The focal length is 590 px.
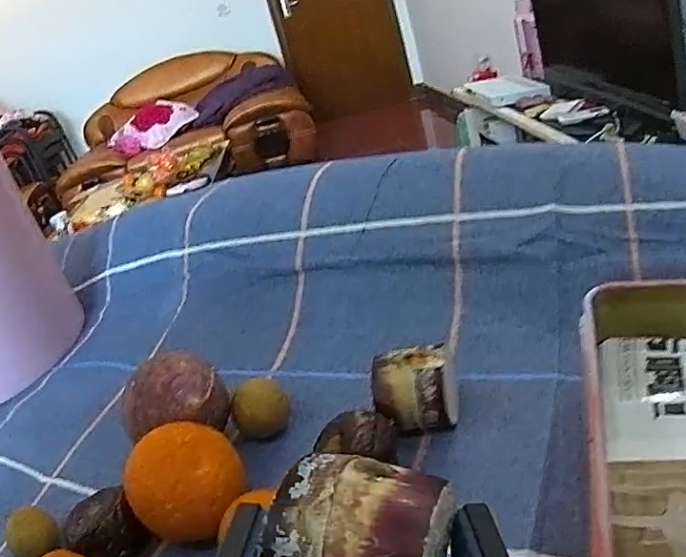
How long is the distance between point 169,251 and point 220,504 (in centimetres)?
22.8

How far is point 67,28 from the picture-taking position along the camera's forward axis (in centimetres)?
367.3

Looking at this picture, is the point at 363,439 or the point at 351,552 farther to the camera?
the point at 363,439

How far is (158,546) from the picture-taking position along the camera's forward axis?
0.685ft

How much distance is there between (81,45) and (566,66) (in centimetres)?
341.8

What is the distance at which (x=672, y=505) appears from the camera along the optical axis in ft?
0.54

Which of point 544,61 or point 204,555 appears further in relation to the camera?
point 544,61

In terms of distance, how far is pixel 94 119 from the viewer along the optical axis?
144.87 inches

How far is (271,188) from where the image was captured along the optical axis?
36.7 centimetres

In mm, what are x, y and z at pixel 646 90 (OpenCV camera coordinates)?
(817, -546, 1403)

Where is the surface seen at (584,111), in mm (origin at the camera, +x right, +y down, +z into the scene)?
(723, -531, 1636)

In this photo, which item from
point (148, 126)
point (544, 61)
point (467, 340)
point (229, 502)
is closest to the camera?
point (229, 502)

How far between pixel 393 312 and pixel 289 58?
4.15m

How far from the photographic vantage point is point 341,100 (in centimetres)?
428.7

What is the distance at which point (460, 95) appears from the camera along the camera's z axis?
2234 millimetres

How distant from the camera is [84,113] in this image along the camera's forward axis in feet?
12.90

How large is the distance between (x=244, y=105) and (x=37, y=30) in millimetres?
1897

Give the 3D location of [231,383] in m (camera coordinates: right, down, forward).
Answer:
(-0.058, 0.054, 0.296)

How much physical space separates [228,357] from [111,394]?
0.07 m

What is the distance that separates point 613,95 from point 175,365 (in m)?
1.65

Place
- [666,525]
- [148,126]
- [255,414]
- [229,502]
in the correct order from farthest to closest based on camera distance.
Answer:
[148,126] > [255,414] > [229,502] > [666,525]

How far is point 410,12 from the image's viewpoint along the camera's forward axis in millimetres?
3935

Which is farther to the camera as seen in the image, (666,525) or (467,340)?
(467,340)
